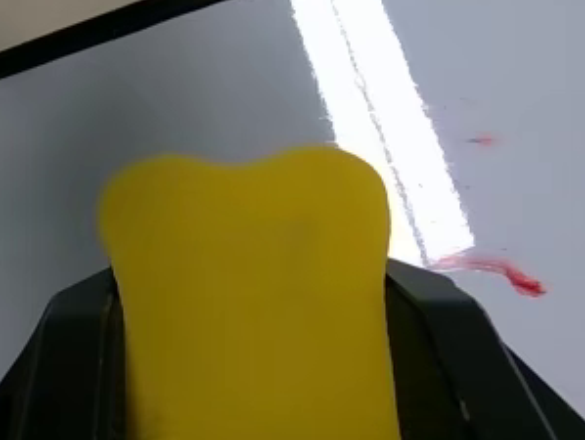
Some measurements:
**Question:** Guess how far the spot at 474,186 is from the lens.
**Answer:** ~0.118 m.

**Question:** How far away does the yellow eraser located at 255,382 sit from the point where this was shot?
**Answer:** ~0.084 m.

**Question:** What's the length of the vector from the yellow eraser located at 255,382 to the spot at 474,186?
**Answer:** ~0.051 m.

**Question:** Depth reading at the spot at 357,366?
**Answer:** ~0.086 m.

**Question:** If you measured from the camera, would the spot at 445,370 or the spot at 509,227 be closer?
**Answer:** The spot at 445,370.

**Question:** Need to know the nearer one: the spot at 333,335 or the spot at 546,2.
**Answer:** The spot at 333,335.

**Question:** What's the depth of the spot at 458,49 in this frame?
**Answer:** ~0.122 m.

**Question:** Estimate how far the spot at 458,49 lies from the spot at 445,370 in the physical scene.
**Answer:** ~0.062 m.

